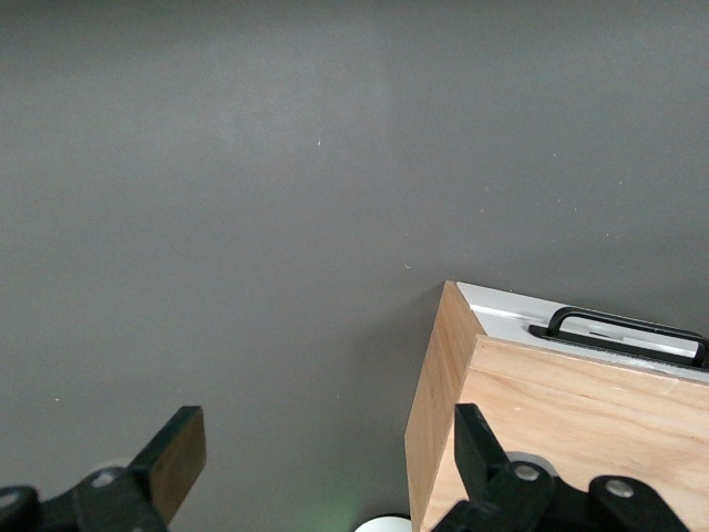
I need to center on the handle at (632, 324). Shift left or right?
right
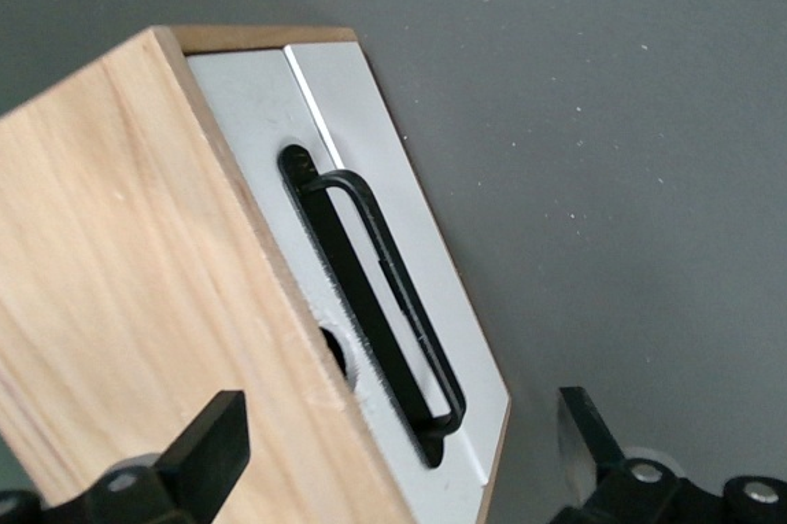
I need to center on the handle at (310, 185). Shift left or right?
left
